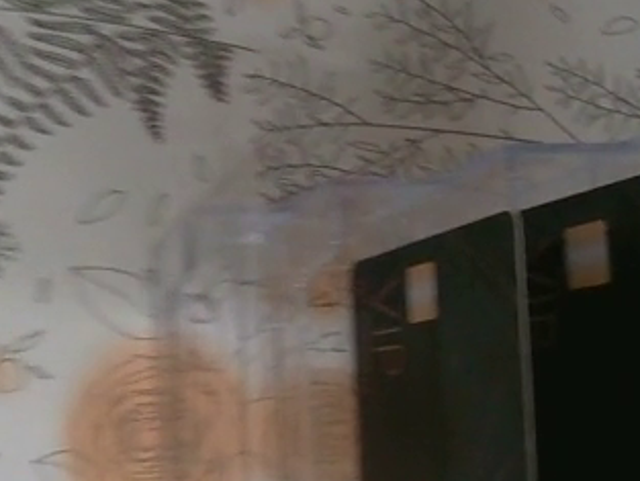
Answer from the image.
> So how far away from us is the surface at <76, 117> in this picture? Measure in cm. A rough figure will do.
20 cm
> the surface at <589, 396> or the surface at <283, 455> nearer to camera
The surface at <589, 396>
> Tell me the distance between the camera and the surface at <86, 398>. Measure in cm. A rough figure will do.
18 cm
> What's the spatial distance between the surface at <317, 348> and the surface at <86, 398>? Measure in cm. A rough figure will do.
6 cm
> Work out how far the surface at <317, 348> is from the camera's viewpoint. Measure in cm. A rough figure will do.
20 cm
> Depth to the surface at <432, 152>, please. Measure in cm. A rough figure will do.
22 cm
